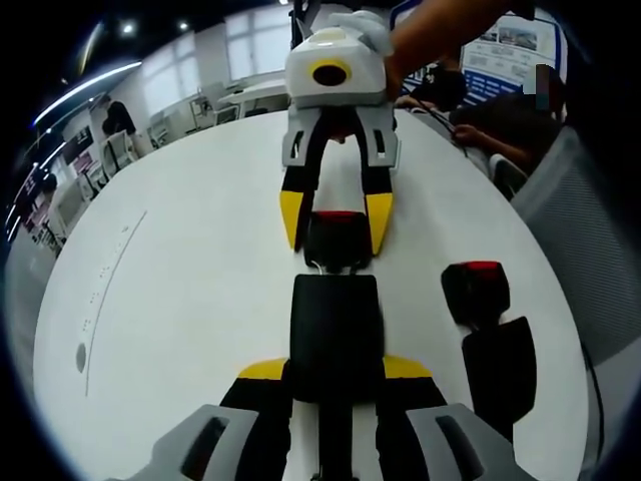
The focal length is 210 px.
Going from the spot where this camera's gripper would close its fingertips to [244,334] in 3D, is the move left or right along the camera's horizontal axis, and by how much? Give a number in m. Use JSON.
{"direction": "left", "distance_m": 0.063}

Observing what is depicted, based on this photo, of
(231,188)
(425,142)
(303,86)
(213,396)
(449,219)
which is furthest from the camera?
(425,142)

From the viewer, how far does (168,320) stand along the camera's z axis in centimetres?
13.8

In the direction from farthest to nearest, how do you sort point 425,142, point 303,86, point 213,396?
1. point 425,142
2. point 303,86
3. point 213,396

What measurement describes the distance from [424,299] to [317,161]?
146mm

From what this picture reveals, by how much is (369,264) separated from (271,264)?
7.9cm

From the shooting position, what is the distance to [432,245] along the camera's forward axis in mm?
176

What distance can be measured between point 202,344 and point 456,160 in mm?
418

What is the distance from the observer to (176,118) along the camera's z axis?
8.029 feet

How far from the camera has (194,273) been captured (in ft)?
0.550

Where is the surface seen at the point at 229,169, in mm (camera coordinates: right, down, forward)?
(-156, -134, 286)

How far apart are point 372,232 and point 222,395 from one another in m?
0.161

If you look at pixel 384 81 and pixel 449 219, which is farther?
pixel 449 219

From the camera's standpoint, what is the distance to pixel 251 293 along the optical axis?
0.154m

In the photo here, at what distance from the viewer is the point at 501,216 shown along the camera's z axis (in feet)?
0.658

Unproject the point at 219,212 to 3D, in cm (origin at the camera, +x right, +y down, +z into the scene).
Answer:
(-12.7, -4.9, 21.9)

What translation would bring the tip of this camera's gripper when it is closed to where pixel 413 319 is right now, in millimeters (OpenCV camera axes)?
(55, -14, 21)

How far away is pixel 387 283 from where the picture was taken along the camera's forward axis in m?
0.155

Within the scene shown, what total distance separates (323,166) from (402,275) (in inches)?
7.26

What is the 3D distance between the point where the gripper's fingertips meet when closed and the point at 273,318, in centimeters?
5.2

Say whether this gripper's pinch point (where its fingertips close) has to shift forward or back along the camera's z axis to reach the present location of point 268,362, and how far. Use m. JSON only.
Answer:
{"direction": "back", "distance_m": 0.022}

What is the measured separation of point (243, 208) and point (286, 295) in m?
0.122

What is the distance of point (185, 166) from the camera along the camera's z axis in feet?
1.080

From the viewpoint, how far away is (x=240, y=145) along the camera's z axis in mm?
350

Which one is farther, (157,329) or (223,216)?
(223,216)

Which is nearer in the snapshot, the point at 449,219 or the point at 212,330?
the point at 212,330

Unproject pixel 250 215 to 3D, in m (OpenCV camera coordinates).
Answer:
(-0.083, -0.042, 0.210)
